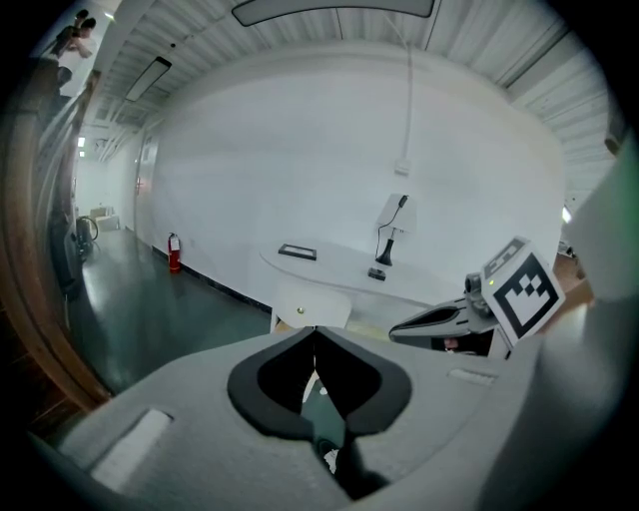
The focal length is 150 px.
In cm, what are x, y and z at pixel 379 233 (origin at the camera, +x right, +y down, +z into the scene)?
(37.0, -12.0, 85.2)

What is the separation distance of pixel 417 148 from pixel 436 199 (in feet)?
1.16

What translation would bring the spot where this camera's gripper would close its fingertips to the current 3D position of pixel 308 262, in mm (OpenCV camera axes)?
(-44, -17, 453)

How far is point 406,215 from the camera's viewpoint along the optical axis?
2.145ft

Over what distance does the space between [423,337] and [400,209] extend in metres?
0.66

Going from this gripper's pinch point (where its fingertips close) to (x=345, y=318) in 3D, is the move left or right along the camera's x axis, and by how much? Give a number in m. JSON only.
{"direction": "right", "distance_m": 0.124}

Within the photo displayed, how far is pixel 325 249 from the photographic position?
82.0 centimetres

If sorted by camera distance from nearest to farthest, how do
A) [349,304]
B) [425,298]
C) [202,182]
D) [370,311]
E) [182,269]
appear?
1. [425,298]
2. [349,304]
3. [370,311]
4. [202,182]
5. [182,269]

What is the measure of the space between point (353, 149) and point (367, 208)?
0.40 metres

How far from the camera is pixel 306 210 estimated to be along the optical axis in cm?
100.4

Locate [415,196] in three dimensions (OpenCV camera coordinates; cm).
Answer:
(61.9, -36.1, 81.9)

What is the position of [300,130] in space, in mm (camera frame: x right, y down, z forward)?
(-123, -873, 892)

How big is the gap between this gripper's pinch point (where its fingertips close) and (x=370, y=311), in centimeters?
107.5

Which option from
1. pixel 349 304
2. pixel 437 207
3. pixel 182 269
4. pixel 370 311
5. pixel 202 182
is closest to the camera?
pixel 349 304

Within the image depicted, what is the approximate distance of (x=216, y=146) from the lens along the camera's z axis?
3.502 ft

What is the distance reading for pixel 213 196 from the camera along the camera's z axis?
3.845 ft

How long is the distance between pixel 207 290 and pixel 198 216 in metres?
0.77

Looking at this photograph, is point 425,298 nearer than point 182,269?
Yes

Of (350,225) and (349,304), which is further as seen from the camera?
(350,225)

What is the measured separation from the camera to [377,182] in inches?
33.87

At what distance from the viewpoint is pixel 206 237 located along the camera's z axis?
128.1cm

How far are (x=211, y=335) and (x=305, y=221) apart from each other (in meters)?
1.09

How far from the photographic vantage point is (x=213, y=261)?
132.1cm

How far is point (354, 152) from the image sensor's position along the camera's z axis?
33.48 inches

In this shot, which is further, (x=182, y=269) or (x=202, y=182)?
(x=182, y=269)

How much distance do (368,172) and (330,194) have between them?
0.28 m

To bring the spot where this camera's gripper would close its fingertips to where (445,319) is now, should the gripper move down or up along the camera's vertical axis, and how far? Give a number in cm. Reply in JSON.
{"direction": "down", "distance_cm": 2.4}
